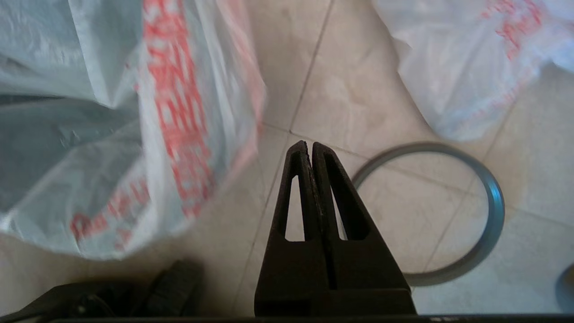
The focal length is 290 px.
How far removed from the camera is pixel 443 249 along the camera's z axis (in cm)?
49.6

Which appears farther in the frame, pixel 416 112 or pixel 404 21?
pixel 416 112

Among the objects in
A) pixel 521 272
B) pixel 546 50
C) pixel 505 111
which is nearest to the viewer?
pixel 546 50

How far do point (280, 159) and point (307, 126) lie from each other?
7.2cm

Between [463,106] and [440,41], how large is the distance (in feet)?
0.28

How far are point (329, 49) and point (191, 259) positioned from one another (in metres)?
0.45

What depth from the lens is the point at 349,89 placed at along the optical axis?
1.416 ft

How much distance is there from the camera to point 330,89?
1.424 feet

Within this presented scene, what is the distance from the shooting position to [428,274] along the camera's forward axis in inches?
20.07

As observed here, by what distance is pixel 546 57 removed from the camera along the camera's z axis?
314 mm

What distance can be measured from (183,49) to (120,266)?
561 millimetres

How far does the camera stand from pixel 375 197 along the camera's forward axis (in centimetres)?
48.0

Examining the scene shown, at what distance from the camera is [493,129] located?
1.407ft

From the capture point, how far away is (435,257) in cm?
50.2

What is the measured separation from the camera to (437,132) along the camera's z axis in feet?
1.34

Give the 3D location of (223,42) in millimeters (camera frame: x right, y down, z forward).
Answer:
(-42, -76, 182)

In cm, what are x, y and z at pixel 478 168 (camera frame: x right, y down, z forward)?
(29.1, 0.8, 44.3)

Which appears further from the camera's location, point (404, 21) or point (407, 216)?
point (407, 216)

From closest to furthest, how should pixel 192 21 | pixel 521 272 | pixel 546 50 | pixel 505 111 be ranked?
pixel 192 21
pixel 546 50
pixel 505 111
pixel 521 272

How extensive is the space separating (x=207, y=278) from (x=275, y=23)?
0.47 m

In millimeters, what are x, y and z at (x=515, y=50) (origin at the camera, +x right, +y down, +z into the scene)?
(252, -125, 320)

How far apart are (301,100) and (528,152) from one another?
0.35 m
